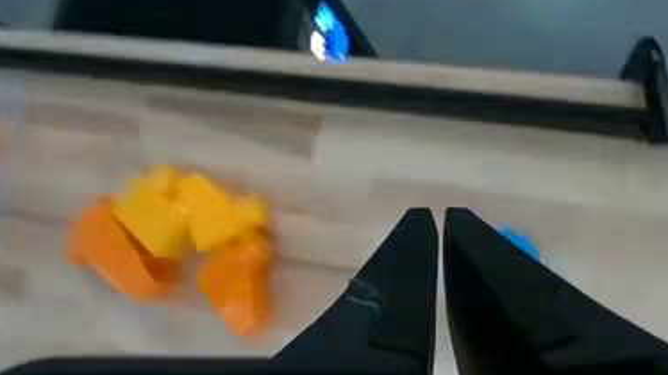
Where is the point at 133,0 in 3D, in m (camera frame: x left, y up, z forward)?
(0.330, 0.311, 0.976)

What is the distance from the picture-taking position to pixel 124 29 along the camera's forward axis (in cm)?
97.2

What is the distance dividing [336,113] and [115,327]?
0.852ft

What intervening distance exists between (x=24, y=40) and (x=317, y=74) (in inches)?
12.44

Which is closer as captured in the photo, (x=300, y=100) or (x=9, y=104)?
(x=300, y=100)

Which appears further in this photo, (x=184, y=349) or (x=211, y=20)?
(x=211, y=20)

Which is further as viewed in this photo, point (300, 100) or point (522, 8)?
point (522, 8)

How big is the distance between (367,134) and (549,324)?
41.4cm

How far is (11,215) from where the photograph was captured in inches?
22.70

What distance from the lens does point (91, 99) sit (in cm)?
57.0

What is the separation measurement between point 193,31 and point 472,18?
69.6cm

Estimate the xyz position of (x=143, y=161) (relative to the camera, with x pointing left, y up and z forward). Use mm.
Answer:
(168, 24, 539)

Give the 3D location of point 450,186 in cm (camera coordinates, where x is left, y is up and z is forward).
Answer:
(-9.1, 0.1, 44.4)

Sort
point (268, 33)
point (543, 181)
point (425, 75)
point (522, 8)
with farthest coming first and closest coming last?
1. point (522, 8)
2. point (268, 33)
3. point (425, 75)
4. point (543, 181)

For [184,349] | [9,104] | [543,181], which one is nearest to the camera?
[543,181]

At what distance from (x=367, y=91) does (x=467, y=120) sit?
0.084 metres

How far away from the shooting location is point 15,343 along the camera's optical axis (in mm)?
550

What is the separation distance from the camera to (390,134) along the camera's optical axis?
1.530ft

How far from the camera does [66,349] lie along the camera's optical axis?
532 millimetres

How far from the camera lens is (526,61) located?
4.164 feet

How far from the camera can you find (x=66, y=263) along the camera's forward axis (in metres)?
0.547

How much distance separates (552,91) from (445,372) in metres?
0.221

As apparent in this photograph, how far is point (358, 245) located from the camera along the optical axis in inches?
18.16
